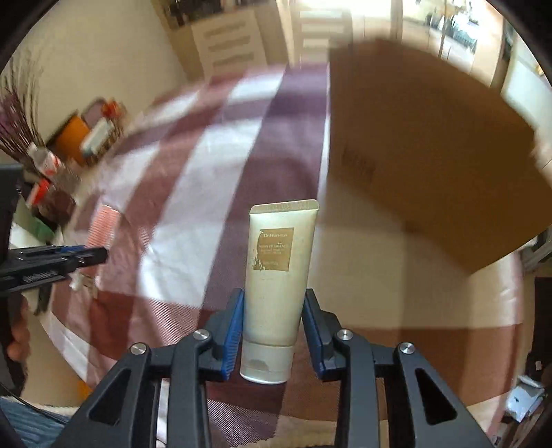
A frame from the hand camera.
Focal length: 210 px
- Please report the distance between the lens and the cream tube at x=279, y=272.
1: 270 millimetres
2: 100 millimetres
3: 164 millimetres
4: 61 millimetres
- 2
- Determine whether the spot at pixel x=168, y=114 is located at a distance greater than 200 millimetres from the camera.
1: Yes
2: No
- 1
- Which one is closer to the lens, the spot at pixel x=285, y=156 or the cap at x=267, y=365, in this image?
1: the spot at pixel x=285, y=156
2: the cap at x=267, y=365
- 2
